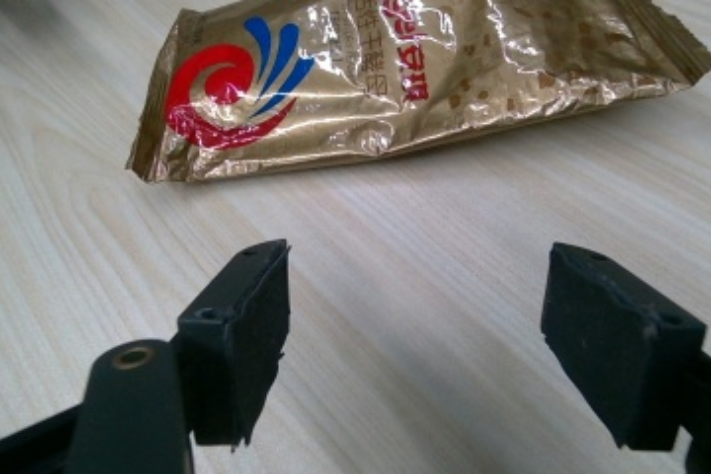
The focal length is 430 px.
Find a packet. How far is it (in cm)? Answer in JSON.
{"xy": [401, 79], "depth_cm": 15.5}
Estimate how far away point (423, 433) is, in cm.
12.0
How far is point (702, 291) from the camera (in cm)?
12.8
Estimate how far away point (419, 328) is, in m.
0.133
